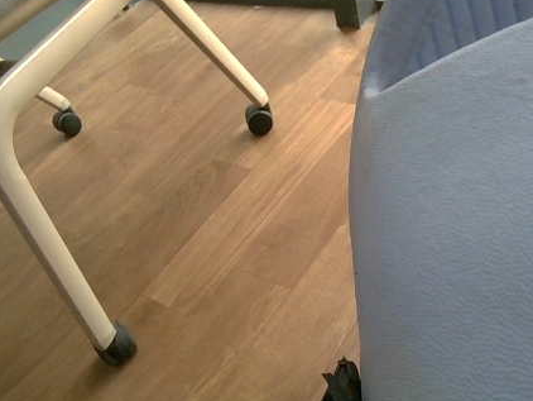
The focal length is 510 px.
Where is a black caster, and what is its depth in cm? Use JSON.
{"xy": [123, 347], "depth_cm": 68.9}
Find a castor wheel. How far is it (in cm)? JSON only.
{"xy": [258, 115], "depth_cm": 96.5}
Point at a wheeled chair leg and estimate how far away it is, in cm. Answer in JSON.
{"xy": [30, 75], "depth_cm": 51.3}
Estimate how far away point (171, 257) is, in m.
0.81
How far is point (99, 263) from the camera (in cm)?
84.2
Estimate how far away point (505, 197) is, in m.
0.06
